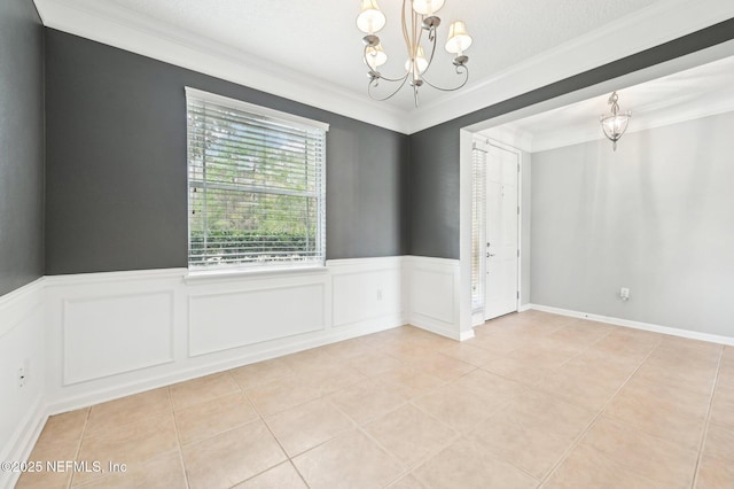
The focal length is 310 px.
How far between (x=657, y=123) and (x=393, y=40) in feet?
12.0

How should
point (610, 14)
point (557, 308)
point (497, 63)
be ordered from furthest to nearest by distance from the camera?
point (557, 308) → point (497, 63) → point (610, 14)

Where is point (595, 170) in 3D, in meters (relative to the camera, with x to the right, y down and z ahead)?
(3.25, -1.05, 4.38)

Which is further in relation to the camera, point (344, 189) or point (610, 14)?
point (344, 189)

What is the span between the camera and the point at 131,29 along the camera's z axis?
232cm

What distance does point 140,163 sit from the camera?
2393 millimetres

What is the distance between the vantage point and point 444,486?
148 centimetres

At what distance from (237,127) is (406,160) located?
2.18 metres

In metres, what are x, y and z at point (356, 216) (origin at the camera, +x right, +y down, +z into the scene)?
(-0.13, -0.33, 3.67)

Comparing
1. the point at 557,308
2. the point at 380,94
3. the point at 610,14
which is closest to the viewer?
the point at 610,14

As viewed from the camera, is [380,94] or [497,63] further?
[380,94]

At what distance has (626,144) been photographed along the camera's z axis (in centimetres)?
411

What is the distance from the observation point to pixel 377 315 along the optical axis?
3.89m

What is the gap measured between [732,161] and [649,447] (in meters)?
3.54

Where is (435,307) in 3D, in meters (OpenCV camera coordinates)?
(0.85, 0.78, 3.84)

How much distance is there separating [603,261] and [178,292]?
17.1 feet

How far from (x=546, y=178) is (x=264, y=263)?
4.46 meters

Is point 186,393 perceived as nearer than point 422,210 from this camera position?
Yes

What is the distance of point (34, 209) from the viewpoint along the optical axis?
76.2 inches

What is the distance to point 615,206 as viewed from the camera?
421 centimetres

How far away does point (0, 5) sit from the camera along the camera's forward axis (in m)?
1.51

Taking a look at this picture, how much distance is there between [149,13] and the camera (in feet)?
7.43

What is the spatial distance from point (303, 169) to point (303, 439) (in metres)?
2.45
